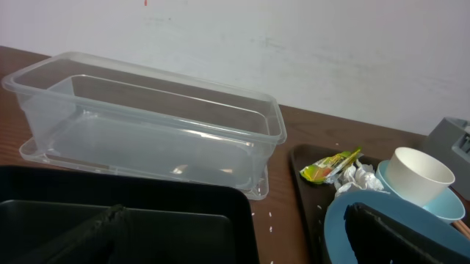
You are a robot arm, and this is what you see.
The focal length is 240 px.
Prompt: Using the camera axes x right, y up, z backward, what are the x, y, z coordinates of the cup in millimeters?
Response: 237, -58, -305

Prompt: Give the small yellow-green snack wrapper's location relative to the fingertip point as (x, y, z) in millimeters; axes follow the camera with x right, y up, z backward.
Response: 149, -24, -295

